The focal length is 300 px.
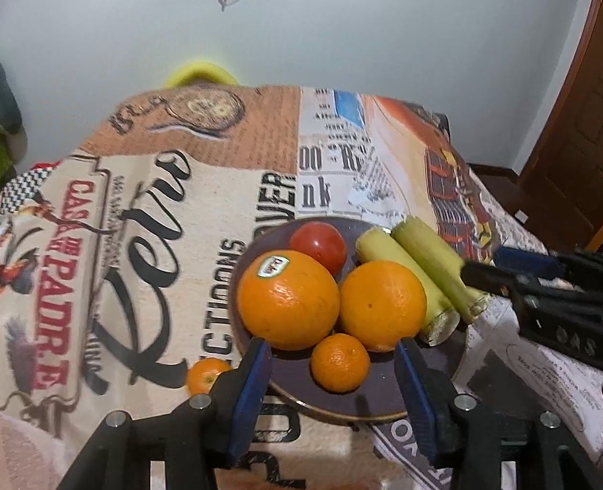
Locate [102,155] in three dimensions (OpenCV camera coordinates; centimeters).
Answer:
(-27.3, -12.5, 33.1)

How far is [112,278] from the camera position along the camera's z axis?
214mm

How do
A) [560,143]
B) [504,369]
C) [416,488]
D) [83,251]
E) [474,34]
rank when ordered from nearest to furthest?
[416,488] < [504,369] < [83,251] < [474,34] < [560,143]

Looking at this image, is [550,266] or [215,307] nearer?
[550,266]

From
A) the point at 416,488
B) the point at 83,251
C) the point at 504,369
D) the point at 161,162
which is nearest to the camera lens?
the point at 416,488

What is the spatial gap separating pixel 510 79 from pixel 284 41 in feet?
4.36

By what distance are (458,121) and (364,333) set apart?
1726 millimetres

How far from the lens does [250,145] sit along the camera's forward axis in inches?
15.53

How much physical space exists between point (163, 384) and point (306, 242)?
0.15 meters

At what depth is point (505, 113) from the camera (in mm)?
1456

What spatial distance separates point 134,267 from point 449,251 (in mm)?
271

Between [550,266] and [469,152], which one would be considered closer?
[550,266]

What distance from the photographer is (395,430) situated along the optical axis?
0.547 ft

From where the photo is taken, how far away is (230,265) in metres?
0.26

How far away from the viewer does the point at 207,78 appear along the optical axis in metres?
1.02

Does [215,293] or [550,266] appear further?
[215,293]

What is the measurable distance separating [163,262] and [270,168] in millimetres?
182

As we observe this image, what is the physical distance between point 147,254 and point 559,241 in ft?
7.05

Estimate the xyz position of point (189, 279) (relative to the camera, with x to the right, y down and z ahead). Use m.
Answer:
(-0.095, 0.027, 0.240)

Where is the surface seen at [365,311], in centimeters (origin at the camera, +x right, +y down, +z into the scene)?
(4.1, 4.3, 18.6)

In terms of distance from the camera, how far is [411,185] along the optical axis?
36.2 cm

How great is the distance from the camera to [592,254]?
139 millimetres

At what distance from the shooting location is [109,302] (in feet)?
0.66
